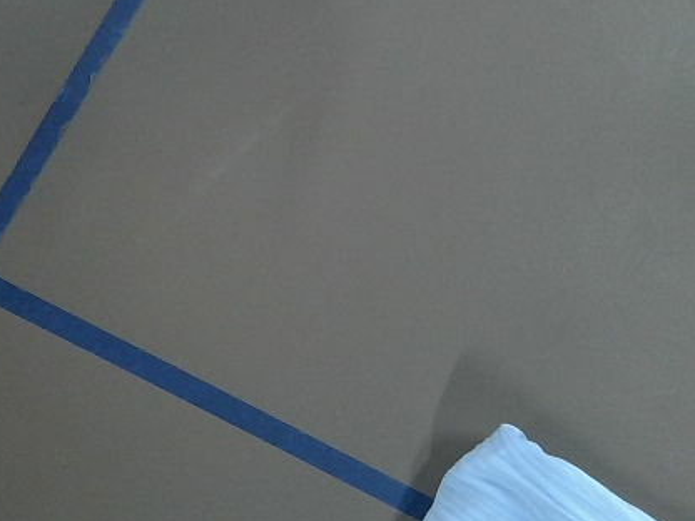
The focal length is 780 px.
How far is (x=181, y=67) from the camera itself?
31.4 cm

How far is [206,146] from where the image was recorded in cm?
31.2

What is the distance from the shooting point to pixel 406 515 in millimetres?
310

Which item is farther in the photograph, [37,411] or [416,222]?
[416,222]

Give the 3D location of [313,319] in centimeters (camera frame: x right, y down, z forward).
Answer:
(-1.4, 2.4, 31.1)

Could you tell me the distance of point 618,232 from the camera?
335 millimetres

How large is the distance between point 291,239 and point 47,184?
0.098 meters

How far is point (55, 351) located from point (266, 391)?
0.269 feet

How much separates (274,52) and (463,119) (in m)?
0.084

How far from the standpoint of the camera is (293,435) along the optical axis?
1.000 feet

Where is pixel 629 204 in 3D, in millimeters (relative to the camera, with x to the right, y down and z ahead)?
(121, -24, 338)

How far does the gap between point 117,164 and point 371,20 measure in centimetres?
12.2

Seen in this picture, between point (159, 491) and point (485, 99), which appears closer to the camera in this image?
point (159, 491)

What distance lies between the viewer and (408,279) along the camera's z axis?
0.319 metres

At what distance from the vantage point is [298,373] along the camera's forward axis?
308 mm

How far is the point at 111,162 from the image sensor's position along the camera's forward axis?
30.6cm

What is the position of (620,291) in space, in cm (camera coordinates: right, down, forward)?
(11.5, 1.3, 33.3)

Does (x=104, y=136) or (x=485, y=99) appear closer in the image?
(x=104, y=136)

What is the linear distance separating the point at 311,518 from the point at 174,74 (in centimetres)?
18.5

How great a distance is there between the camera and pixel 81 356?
29.6 centimetres

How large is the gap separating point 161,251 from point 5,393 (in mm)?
78
